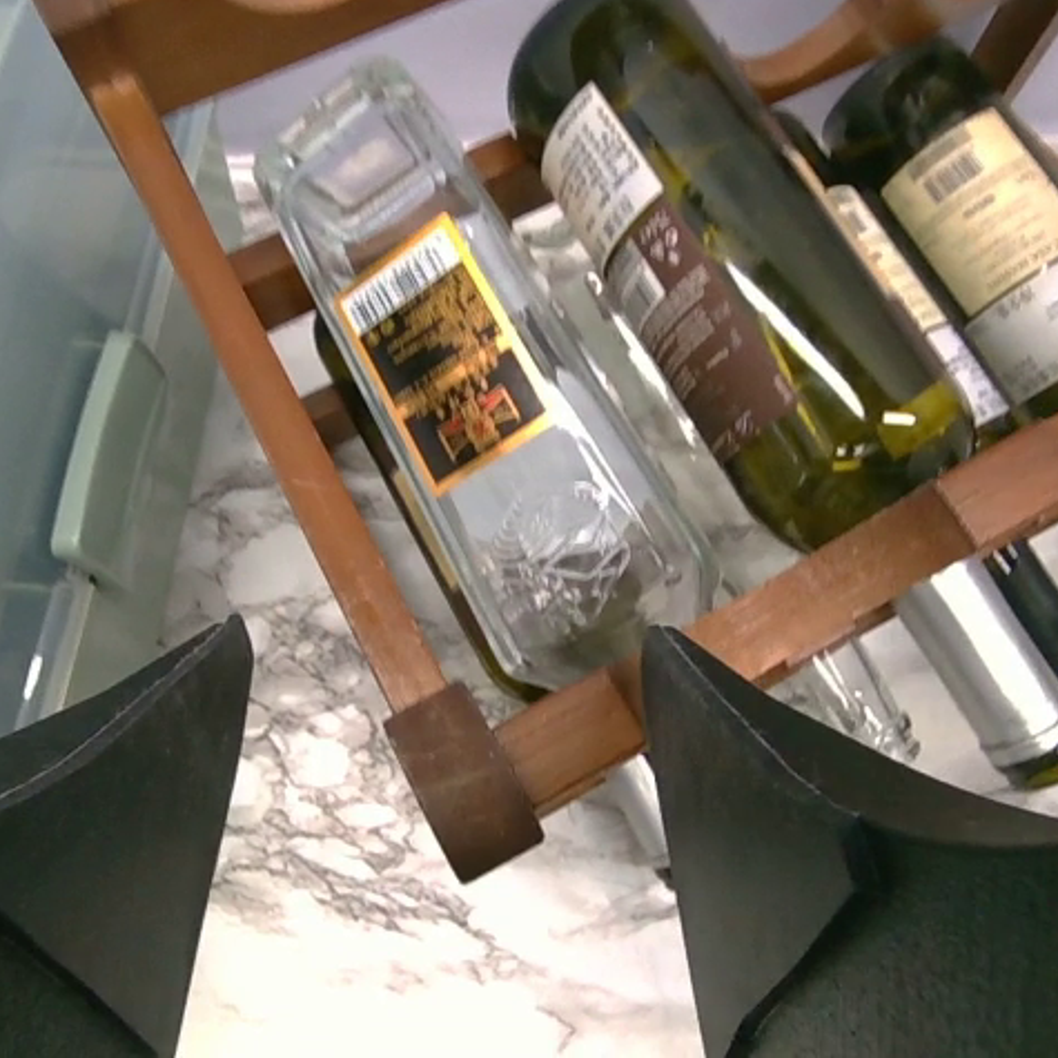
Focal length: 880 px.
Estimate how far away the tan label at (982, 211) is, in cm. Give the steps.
True size ~ 7.8 cm
Opposite edges: (931, 143), (1030, 274)
Apparent size = sqrt((1030 - 931)**2 + (274 - 143)**2) = 164 px
Depth = focal length * true size / apparent size = 880 * 7.8 / 164 = 41.9 cm
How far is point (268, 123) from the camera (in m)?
0.510
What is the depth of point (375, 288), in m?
0.263
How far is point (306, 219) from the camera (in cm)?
27.7
